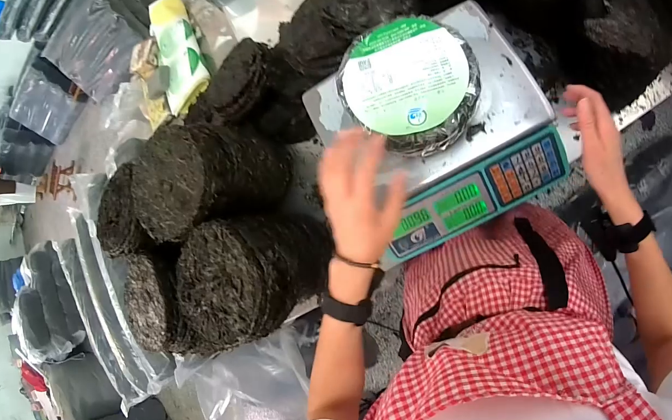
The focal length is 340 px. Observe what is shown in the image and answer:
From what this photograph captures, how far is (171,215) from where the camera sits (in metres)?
0.527

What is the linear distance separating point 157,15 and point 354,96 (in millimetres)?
1040

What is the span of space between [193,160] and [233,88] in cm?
26.1

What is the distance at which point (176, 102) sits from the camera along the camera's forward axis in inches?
36.68

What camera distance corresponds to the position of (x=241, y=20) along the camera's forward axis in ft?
2.961

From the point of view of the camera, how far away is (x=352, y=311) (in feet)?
1.233

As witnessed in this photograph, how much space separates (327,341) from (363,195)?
182mm

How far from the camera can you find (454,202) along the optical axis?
0.483 meters

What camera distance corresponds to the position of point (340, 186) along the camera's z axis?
0.343 meters

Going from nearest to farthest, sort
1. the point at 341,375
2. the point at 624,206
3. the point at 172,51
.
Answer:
the point at 624,206 < the point at 341,375 < the point at 172,51

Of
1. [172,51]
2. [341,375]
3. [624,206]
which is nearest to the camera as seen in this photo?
[624,206]

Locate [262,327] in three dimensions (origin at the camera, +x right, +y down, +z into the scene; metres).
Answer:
(-0.116, 0.177, 0.484)

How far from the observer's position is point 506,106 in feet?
1.325

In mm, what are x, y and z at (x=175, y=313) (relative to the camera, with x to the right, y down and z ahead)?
(-306, 189, 556)

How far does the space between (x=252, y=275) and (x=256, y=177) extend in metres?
0.274

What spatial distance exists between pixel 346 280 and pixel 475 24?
1.346 ft

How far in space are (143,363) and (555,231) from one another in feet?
3.926

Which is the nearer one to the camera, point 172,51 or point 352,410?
point 352,410

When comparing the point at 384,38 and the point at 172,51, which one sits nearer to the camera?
the point at 384,38

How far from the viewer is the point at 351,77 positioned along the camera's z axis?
1.318 feet

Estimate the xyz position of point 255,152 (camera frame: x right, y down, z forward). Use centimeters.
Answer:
(-17.1, -12.0, 68.4)

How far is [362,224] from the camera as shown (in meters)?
0.347
